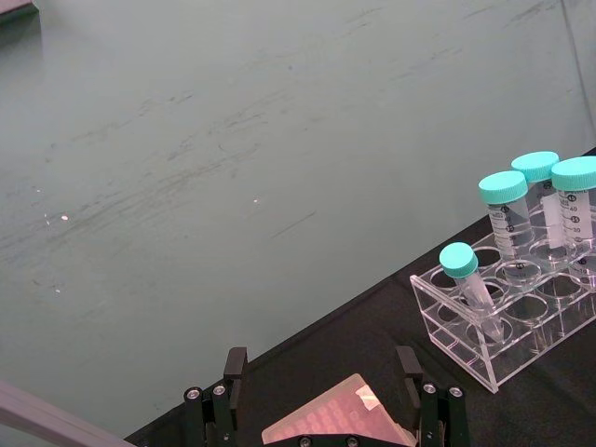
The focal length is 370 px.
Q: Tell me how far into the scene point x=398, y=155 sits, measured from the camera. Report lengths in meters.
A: 0.834 meters.
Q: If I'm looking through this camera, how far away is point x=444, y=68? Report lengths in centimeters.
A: 81.9 centimeters.
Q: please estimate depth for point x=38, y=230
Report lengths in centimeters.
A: 62.5 centimeters.
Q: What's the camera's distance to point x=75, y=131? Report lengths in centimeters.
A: 61.6 centimeters.
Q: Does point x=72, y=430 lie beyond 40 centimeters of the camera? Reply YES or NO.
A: NO.
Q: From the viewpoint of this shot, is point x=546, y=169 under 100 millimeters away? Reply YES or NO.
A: NO.
